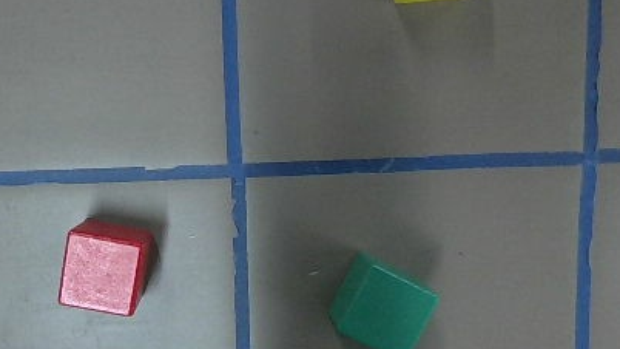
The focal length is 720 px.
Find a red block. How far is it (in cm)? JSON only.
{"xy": [107, 255], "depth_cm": 44.5}
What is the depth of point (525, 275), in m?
0.50
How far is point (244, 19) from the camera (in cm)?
47.5
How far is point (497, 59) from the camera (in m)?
0.48
